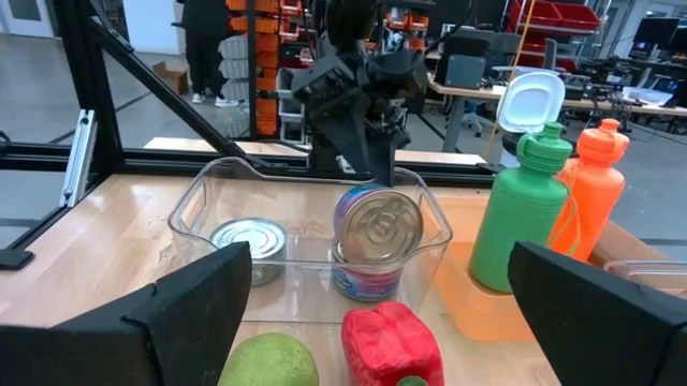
Could you check if the spot at x=49, y=134 is closer to the camera than 4 metres? Format: JSON

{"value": true}

Compute the depth of the spot at x=256, y=71 in camera coordinates. In m, please. Format: JSON

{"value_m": 2.478}

In the actual world, the spot at x=611, y=294 is how far from the blue-labelled tin can at x=377, y=227, in m? Format: JSON

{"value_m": 0.269}

Checking: how far is the spot at x=256, y=71 from the spot at x=49, y=134, in m? Format: JSON

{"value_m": 1.759}

